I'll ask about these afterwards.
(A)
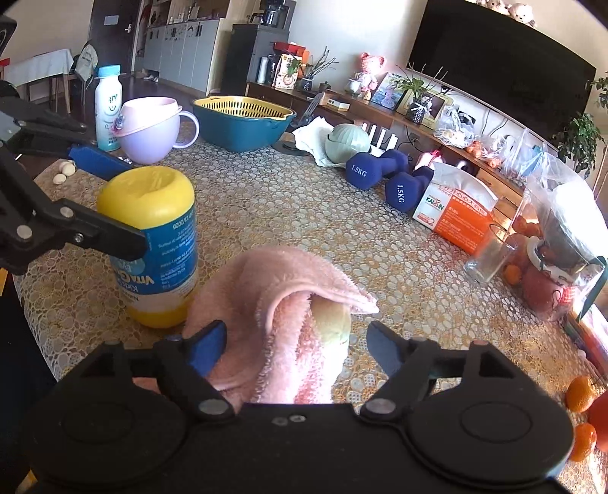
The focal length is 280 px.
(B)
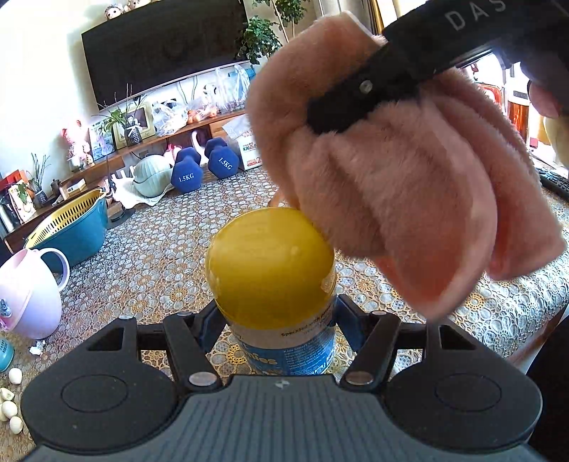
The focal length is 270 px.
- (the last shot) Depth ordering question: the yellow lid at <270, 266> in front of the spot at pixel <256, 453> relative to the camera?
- No
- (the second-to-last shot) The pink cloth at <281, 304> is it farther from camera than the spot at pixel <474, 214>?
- No
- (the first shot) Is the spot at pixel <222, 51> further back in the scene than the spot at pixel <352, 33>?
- Yes
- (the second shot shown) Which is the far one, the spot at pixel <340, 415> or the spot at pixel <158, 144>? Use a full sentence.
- Of the spot at pixel <340, 415> and the spot at pixel <158, 144>, the more distant from the viewpoint is the spot at pixel <158, 144>.
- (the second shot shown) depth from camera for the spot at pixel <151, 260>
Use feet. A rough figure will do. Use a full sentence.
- In camera coordinates, the spot at pixel <151, 260> has a depth of 1 foot.
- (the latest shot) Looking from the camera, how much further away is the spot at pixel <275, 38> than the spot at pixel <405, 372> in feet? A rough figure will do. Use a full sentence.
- The extra depth of the spot at pixel <275, 38> over the spot at pixel <405, 372> is 5 feet.
